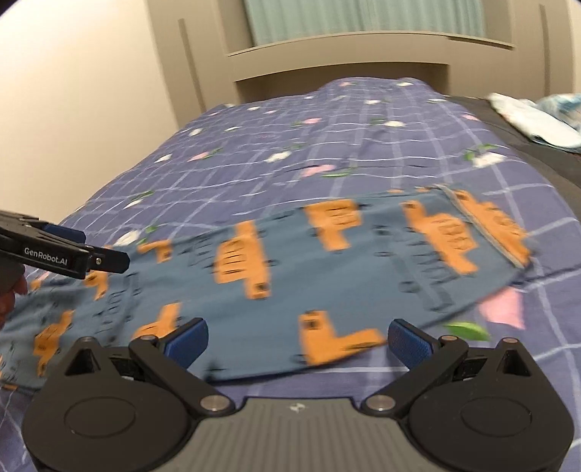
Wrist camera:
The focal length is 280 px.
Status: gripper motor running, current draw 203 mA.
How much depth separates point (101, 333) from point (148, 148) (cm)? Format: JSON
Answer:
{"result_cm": 145.0}
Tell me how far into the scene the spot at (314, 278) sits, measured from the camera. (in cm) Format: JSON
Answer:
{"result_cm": 21.2}
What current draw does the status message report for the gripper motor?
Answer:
The reported current draw is 203 mA.
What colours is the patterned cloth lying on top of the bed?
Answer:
Dark blue-grey and orange
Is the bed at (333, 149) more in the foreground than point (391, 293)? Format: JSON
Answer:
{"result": false}
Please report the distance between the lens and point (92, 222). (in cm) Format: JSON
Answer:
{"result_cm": 46.1}
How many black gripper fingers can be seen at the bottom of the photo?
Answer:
There are two black gripper fingers at the bottom.
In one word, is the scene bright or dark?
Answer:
Bright
